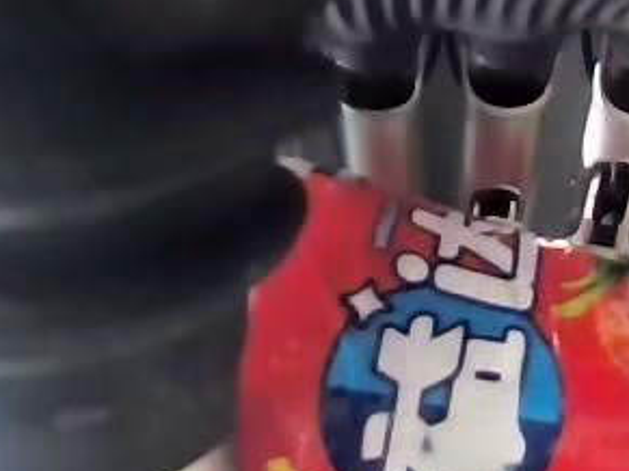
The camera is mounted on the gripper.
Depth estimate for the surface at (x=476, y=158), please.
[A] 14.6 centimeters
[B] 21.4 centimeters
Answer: [A] 14.6 centimeters
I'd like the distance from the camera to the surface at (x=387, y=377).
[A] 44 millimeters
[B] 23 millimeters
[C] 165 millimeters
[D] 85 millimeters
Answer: [D] 85 millimeters
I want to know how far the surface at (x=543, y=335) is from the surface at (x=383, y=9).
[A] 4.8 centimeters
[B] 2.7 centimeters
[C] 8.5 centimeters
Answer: [A] 4.8 centimeters
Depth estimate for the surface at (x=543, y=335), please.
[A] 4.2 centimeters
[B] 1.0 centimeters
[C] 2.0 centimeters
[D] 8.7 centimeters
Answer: [D] 8.7 centimeters
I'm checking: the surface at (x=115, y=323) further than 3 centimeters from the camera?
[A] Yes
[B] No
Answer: [A] Yes
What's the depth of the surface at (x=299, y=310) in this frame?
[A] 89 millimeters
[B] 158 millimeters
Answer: [A] 89 millimeters
